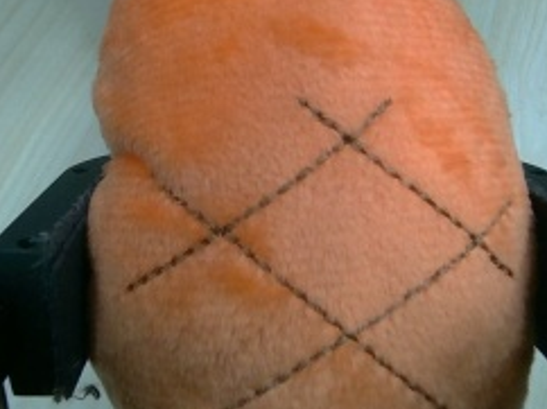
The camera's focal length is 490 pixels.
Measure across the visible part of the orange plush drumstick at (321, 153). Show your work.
Real span ≈ 5.9 cm
Edge pixels: (114, 153), (514, 153)
Span in pixels = 514 − 114 = 400 px
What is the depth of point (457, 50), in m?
0.07
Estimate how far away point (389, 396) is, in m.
0.06
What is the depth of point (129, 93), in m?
0.07
